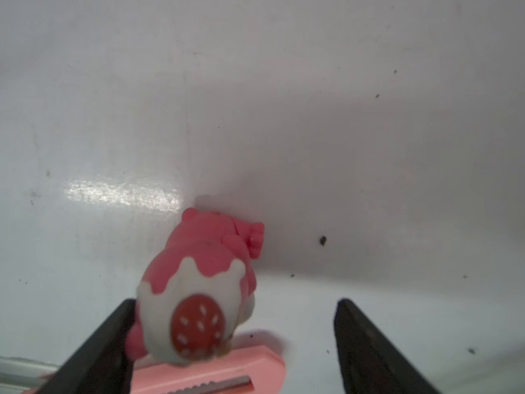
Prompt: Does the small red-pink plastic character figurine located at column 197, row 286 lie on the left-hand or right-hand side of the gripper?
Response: Hmm, left.

